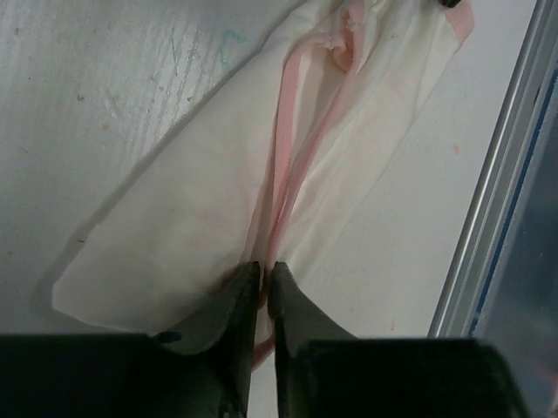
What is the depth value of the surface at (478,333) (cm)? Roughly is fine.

32 centimeters

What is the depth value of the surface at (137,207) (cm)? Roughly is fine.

12 centimeters

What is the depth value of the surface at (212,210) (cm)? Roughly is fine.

13 centimeters

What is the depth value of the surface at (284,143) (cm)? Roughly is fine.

14 centimeters

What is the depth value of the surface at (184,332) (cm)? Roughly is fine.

8 centimeters

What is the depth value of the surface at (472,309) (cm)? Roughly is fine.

30 centimeters

